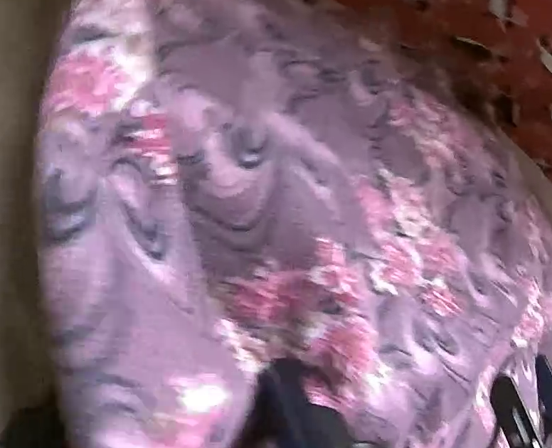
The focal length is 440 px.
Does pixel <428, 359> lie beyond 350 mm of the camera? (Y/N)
N.
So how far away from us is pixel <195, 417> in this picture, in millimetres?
79
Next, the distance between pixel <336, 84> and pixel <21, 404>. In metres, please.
0.161
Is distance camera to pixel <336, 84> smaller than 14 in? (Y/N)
Y.
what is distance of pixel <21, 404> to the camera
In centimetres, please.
9.7
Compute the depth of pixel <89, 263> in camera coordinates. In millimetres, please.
75
